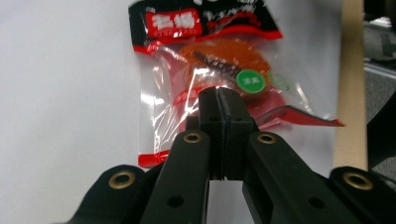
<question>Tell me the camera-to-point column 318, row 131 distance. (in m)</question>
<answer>0.146</answer>
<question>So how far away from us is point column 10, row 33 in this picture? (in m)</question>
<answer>0.170</answer>
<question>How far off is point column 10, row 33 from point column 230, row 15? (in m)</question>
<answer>0.174</answer>
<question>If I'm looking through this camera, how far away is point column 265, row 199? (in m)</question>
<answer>0.069</answer>
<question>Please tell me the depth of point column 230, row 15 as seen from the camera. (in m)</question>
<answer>0.178</answer>
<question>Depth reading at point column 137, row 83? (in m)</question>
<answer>0.154</answer>
